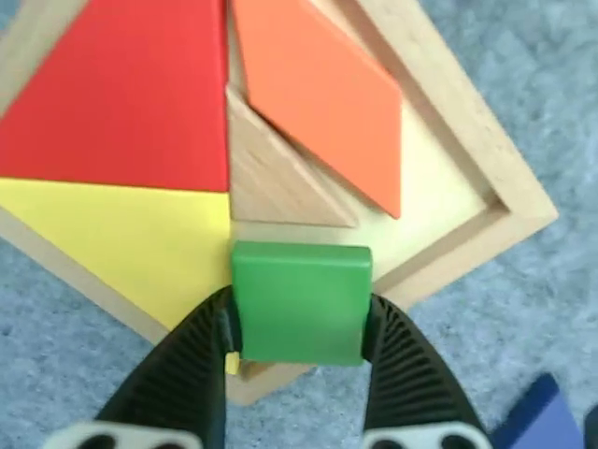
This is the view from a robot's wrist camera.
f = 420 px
Input: At what distance from the camera does the square wooden tray at column 452, row 111 appear? [metres] No need to be exact. Format: JSON
Output: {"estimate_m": 0.10}
Input: At what distance from the camera does point column 568, row 331 appear? [metres] No need to be exact. Format: JSON
Output: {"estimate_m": 0.14}
Input: At what distance from the camera does point column 443, row 264 appear? [metres] No need to be exact. Format: JSON
Output: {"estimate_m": 0.12}
Input: At what distance from the camera does the red triangle at column 122, row 104 appear? [metres] No need to be exact. Format: JSON
Output: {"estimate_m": 0.10}
Input: At what distance from the camera does the green square at column 299, row 281 appear? [metres] No need to be exact. Format: JSON
Output: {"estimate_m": 0.11}
Input: At what distance from the camera does point column 67, row 185 appear? [metres] No need to be exact. Format: JSON
Output: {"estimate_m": 0.11}
Input: Distance of point column 97, row 230 from the lens? [metres] No need to be exact. Format: JSON
Output: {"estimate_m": 0.12}
